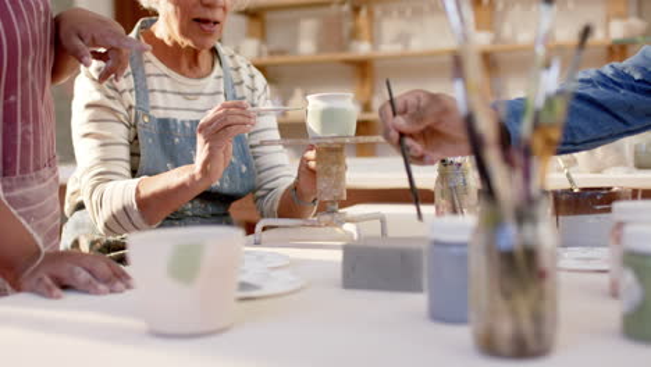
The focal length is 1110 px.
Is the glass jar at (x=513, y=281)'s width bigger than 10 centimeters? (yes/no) no
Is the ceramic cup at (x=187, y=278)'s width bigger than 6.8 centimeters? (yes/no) yes
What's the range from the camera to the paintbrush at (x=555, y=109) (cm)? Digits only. 97.5
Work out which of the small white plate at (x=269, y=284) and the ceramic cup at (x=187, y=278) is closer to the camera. ceramic cup
